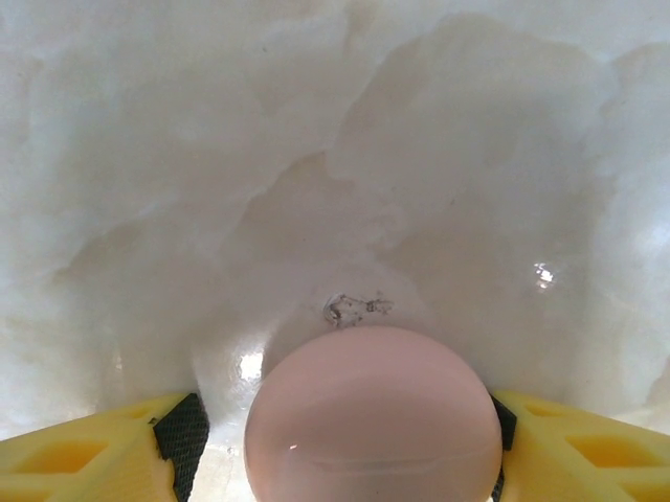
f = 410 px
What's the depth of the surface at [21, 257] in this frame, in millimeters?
78
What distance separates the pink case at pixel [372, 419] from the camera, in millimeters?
72
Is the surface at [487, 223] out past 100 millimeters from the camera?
Nope.
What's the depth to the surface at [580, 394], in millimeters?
91
